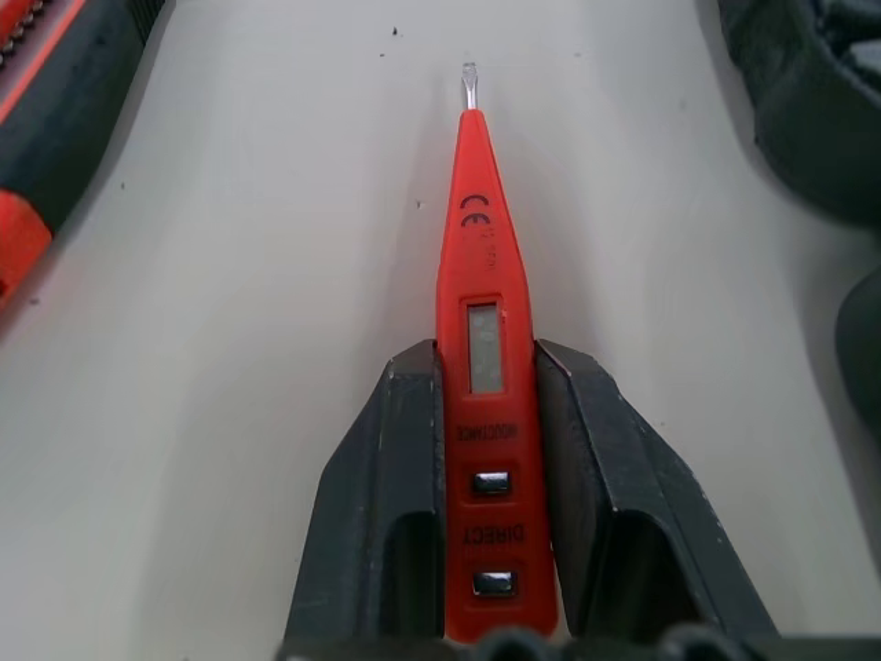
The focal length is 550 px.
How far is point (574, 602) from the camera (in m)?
0.069
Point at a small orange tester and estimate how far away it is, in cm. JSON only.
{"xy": [500, 561], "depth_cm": 7.9}
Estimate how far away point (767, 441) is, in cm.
9.3
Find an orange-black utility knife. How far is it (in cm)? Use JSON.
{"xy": [69, 51], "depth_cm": 10.7}
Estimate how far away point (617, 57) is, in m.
0.128
